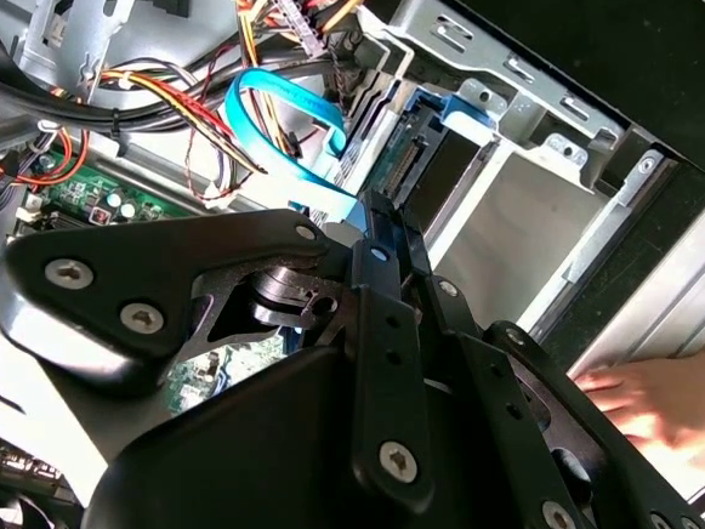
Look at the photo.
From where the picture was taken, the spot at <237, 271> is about 9.5 centimeters away.
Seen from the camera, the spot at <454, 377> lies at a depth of 9.5 centimeters.
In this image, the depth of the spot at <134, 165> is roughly 29.7 centimeters.
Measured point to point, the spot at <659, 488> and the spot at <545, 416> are 2.4 centimeters apart.
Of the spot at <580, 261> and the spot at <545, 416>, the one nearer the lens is the spot at <545, 416>.
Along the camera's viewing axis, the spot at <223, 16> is 27.1 centimeters out.
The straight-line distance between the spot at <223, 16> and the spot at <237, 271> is 23.2 centimeters.
